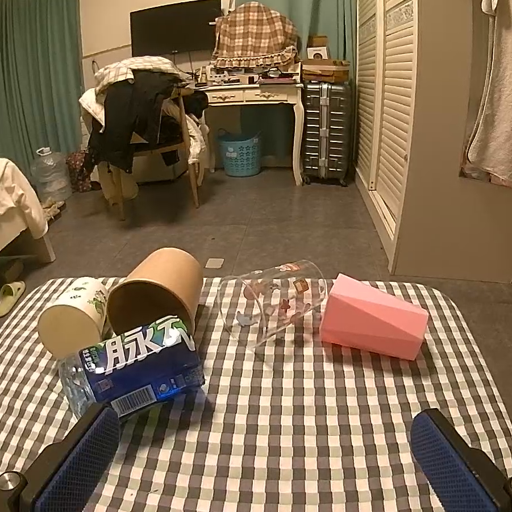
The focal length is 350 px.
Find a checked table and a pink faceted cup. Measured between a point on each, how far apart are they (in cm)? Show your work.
Checked table: at (279, 494), depth ~ 22.6 cm
Pink faceted cup: at (373, 319), depth ~ 30.8 cm
Offset across the image ~ 15.1 cm
Depth offset = 30.8 - 22.6 = 8.2 cm
Total distance = sqrt(offset across the image**2 + depth offset**2) = sqrt(15.1**2 + 8.2**2) = 17.2 cm
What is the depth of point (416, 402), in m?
0.286
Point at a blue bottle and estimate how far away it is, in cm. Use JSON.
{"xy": [137, 371], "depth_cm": 24.7}
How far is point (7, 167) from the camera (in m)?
1.144
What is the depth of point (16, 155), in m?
2.670
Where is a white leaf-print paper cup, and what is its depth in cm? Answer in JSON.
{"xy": [77, 315], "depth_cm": 30.1}
